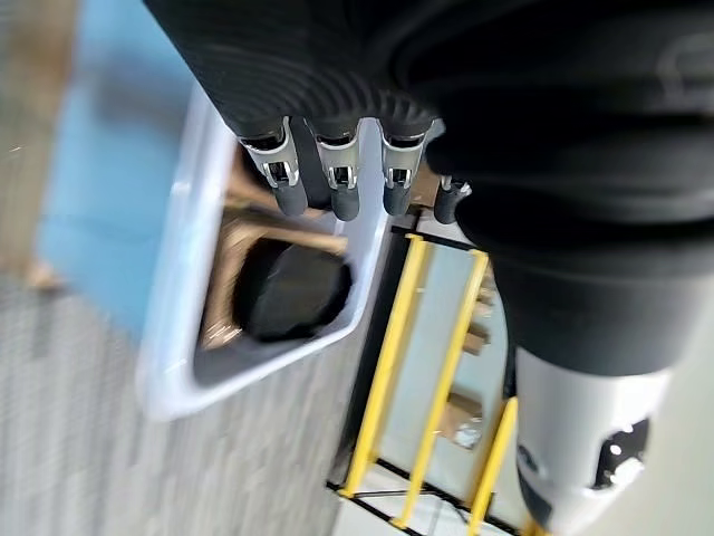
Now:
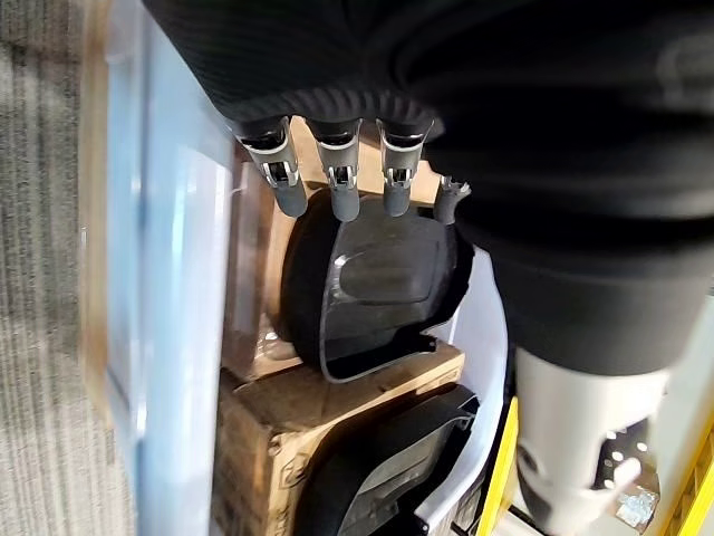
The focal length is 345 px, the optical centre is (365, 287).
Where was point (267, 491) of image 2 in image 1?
[220, 268]
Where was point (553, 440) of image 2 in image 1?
on the gripper
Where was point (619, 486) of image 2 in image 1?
on the gripper
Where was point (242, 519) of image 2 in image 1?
hidden
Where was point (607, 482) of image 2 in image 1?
on the gripper
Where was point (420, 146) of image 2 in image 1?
on the gripper
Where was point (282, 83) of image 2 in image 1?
on the gripper
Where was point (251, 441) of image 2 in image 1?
hidden
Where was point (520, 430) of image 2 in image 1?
on the gripper
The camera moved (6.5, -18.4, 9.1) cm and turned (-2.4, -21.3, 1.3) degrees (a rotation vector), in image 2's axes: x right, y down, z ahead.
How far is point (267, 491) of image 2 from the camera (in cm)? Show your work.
Same point in image 1: (220, 268)
Lens distortion: small
Without the rotation = (220, 268) rotated by (2.4, 21.3, -1.3) degrees = (355, 257)
Shift in y = 257 − 491 = -234 px
Pixels from centre = 257 − 287 = -30 px
Depth = (focal length × move down − pixels from centre × move ahead) ÷ shift = (345 × (-18.4) − (-30) × 9.1) ÷ (-234) = (-6348 − (-273)) ÷ (-234) = -6075 ÷ (-234) = 26.0 cm
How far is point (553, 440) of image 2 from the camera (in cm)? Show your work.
Same point in image 1: it moves with the camera, so can't triangulate
Depth by eye ≈ 6.9 cm
